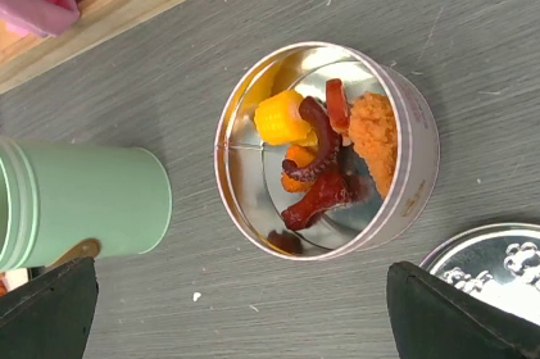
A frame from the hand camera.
With a barrier placed midway between the silver lid at (538, 273) and the food at (372, 130), which side of it in the image, left or right, would the arm reach to grab the food at (372, 130)?
=> Left
If the food at (372, 130) were slid straight toward the silver lid at (538, 273), would it move right or left across the image?
=> Right
